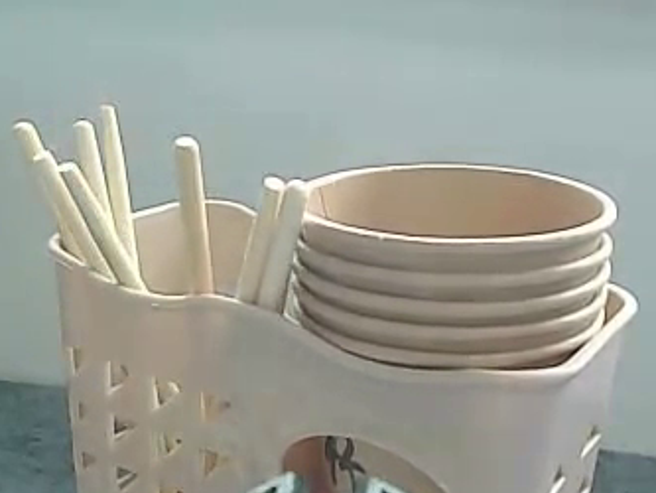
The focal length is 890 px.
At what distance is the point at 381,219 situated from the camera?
24.0cm

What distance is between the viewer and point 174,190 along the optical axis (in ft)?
1.579

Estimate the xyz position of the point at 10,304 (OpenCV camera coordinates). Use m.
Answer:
(-0.182, 0.034, 0.517)

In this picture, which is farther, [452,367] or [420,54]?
[420,54]

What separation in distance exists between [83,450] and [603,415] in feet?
0.474

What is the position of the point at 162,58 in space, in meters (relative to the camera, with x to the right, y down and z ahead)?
(-0.083, -0.094, 0.463)

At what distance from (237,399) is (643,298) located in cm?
30.1

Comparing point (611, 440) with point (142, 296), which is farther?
point (611, 440)

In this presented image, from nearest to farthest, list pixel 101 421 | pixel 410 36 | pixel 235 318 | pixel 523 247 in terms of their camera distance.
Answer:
pixel 523 247 < pixel 235 318 < pixel 101 421 < pixel 410 36

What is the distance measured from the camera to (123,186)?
266 millimetres

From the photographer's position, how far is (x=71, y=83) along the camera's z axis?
0.476 m

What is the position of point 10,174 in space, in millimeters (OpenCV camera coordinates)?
(-172, -38, 496)

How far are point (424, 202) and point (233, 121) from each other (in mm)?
243

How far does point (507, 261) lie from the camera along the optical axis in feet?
0.573

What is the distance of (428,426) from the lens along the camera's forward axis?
0.184 m

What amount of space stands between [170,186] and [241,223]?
0.657 ft

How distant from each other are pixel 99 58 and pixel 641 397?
0.334 m

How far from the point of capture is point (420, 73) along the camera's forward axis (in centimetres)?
44.2

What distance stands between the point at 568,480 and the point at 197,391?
9.3cm

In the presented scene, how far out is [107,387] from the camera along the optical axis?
9.43 inches

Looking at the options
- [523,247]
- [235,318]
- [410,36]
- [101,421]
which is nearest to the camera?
[523,247]

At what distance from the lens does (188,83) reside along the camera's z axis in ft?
1.525

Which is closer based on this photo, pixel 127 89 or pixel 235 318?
pixel 235 318
